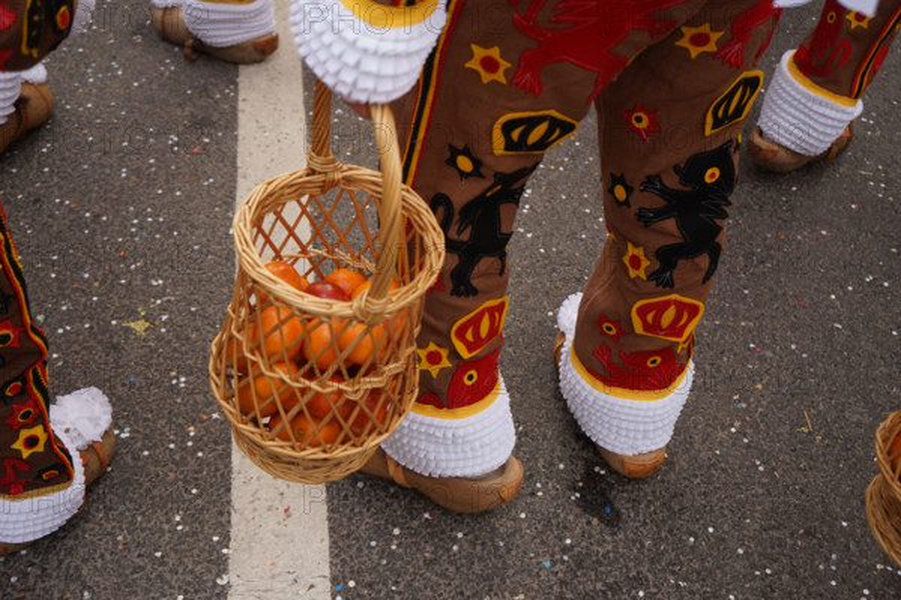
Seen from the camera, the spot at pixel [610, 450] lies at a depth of 1.71 m.
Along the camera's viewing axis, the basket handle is 1.11 m out.
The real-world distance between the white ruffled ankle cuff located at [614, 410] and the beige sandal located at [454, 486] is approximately 0.25 m.
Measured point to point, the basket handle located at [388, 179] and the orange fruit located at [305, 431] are 0.32 m apart.
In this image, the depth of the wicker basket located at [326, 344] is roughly 1.23 m.
